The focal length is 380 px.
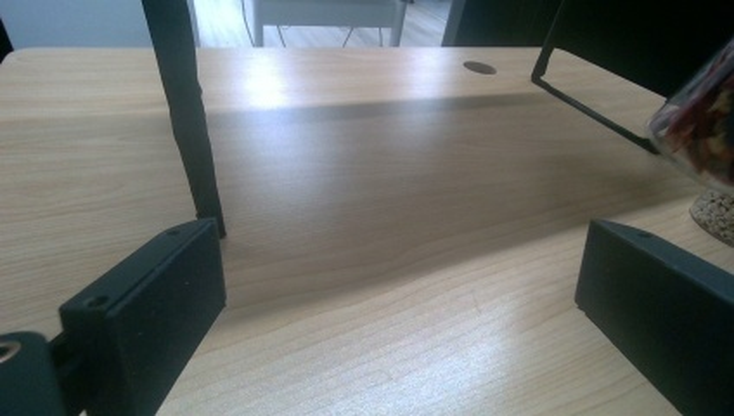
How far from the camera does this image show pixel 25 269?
0.194 m

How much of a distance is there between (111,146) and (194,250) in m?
0.271

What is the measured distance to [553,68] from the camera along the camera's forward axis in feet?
1.948

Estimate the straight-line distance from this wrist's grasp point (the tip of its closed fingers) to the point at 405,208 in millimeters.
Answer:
165

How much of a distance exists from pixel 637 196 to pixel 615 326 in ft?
1.026

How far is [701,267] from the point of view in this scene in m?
0.070

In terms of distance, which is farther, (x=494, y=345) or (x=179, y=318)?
(x=494, y=345)

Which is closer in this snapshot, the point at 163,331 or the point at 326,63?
the point at 163,331

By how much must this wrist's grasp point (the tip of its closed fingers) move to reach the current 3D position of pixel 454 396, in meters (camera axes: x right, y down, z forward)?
(0.030, 0.078, 0.058)

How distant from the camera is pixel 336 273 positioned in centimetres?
22.0

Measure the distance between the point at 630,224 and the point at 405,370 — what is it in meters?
0.236

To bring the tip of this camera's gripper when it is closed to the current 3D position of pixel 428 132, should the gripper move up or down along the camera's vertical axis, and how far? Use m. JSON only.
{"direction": "up", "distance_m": 0.084}

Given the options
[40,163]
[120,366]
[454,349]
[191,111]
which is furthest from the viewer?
[40,163]

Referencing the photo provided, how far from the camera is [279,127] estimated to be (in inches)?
13.49

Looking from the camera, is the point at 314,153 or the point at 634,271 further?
the point at 314,153

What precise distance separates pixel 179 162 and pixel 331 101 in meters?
0.176

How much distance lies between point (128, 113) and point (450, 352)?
12.90 inches

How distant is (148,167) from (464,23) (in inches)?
60.54

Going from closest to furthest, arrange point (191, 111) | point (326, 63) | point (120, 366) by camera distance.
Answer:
point (120, 366) → point (191, 111) → point (326, 63)

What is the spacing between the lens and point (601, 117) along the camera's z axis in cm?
45.4

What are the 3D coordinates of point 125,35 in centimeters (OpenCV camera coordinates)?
(-96.6, -69.4, 149.2)

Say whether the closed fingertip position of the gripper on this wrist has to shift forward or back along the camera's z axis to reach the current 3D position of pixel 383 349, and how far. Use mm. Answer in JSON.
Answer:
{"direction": "forward", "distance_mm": 72}

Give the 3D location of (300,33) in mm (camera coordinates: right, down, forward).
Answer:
(-431, -1132, 2422)

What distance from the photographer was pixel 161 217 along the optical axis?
0.774 ft

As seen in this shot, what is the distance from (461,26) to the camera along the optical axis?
60.07 inches

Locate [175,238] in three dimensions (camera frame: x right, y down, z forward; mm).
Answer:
(-39, 6, 76)

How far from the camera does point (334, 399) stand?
16.4cm
